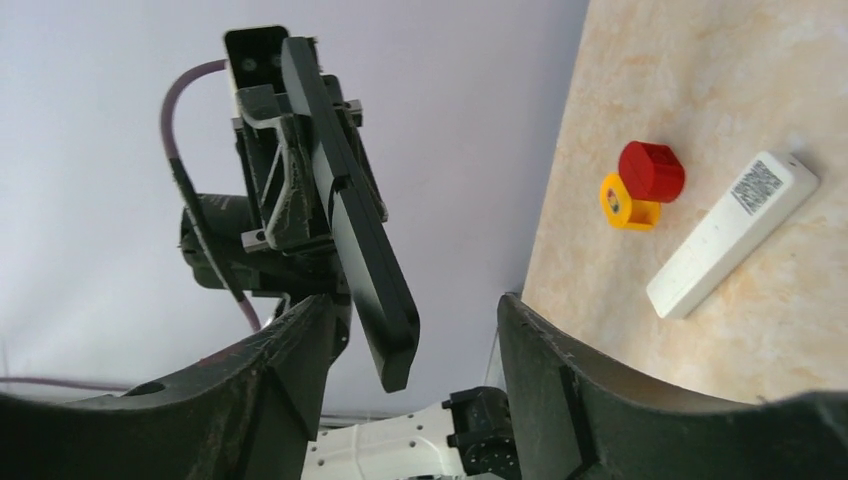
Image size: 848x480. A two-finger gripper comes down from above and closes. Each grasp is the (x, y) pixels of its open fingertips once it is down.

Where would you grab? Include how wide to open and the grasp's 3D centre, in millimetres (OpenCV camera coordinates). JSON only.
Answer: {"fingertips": [[699, 212], [763, 279]], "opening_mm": 78, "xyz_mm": [227, 0, 319]}

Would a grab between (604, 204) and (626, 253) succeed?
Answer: No

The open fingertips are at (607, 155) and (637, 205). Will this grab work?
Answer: No

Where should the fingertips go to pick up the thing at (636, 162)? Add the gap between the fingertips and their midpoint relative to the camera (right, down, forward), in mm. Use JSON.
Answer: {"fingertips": [[645, 137], [687, 194]], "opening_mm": 89, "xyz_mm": [220, -72, 392]}

